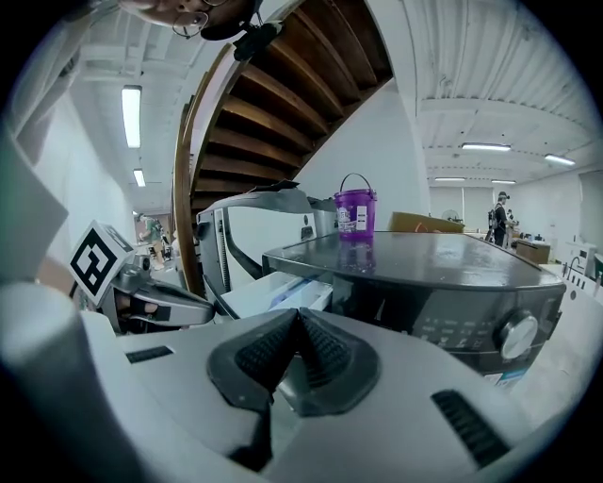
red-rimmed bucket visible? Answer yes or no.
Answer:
no
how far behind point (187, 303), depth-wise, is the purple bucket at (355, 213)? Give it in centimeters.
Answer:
roughly 34.4 cm
